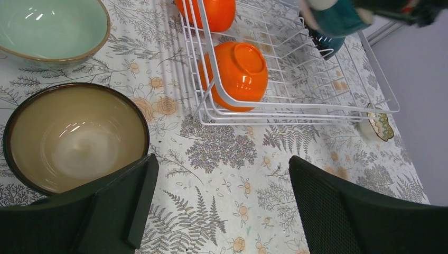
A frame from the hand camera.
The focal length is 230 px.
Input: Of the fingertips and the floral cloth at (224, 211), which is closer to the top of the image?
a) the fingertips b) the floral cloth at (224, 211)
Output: a
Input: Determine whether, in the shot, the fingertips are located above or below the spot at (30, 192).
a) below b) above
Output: b
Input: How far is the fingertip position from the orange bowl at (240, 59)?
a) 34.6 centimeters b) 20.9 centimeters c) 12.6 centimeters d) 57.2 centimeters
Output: b
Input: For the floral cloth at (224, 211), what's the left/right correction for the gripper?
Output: Right: 0.2 centimeters
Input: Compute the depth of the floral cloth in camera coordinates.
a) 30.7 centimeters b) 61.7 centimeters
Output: a
